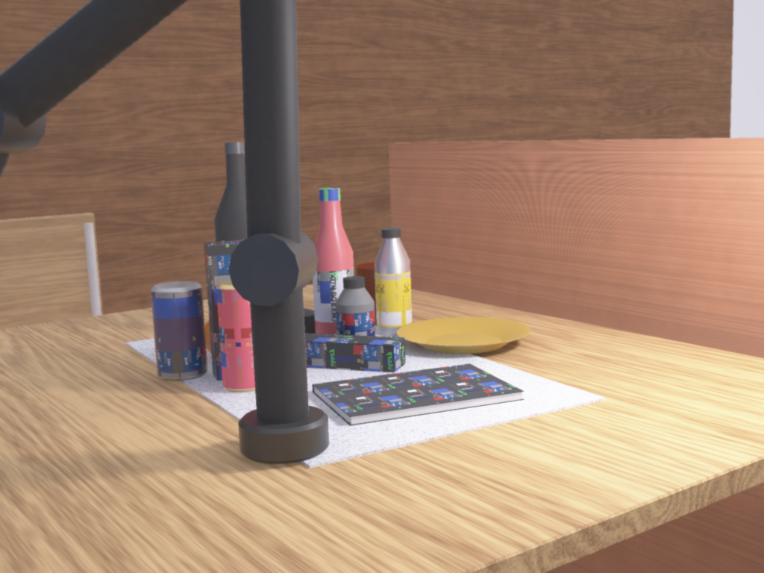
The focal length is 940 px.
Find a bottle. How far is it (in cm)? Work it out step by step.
Position in the image: (392, 284)
Opposite edges: (375, 282), (410, 281)
Span in the image = sqrt((410 - 375)**2 + (282 - 281)**2) = 35 px
Physical span ~ 5.2 cm
Depth = focal length * physical span / span in the image = 940 * 5.2 / 35 = 139.7 cm
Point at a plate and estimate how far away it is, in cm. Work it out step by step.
Position in the image: (463, 333)
Opposite edges: (398, 335), (526, 335)
Span in the image = 526 - 398 = 128 px
Physical span ~ 18.3 cm
Depth = focal length * physical span / span in the image = 940 * 18.3 / 128 = 134.4 cm
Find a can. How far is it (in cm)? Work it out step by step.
Position in the image: (179, 330)
Opposite edges: (175, 281), (183, 380)
Span in the image = sqrt((183 - 175)**2 + (380 - 281)**2) = 99 px
Physical span ~ 12.9 cm
Depth = focal length * physical span / span in the image = 940 * 12.9 / 99 = 122.5 cm
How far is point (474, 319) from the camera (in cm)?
144.6
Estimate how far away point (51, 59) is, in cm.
85.6
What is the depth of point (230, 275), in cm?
88.1
